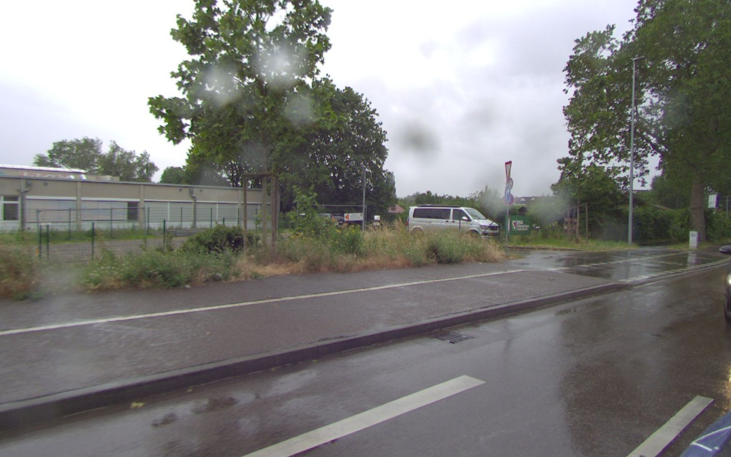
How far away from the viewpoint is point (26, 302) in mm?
5924

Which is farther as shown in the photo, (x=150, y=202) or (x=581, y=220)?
(x=150, y=202)

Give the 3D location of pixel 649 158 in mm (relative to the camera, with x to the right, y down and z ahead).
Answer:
(19724, -4705, 33195)

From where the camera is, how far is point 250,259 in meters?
9.29

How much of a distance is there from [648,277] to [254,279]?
34.0 feet

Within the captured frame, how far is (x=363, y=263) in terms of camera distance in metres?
10.6

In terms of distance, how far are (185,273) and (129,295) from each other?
40.5 inches

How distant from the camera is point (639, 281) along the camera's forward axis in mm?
11669

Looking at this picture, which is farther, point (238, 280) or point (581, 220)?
point (581, 220)

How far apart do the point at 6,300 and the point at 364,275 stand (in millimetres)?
6114

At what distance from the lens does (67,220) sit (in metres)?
33.6

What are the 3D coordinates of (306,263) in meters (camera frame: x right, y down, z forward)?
(-1.30, 0.73, 9.95)

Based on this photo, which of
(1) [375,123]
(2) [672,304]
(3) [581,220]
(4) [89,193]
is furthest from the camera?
(1) [375,123]

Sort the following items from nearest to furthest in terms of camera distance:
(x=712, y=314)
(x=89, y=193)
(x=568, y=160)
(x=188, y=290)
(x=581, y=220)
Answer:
1. (x=188, y=290)
2. (x=712, y=314)
3. (x=568, y=160)
4. (x=581, y=220)
5. (x=89, y=193)

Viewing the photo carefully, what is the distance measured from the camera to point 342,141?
1741 inches

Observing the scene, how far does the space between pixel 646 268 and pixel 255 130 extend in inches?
483

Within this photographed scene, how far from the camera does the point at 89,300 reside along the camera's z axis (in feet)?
20.8

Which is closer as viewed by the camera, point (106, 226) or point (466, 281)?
point (466, 281)

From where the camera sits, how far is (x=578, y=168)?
78.4ft

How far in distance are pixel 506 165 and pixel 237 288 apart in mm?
11523

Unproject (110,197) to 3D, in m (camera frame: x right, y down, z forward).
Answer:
(-20.48, -2.40, 35.71)

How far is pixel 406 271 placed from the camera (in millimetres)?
10609

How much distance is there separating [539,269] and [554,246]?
995cm
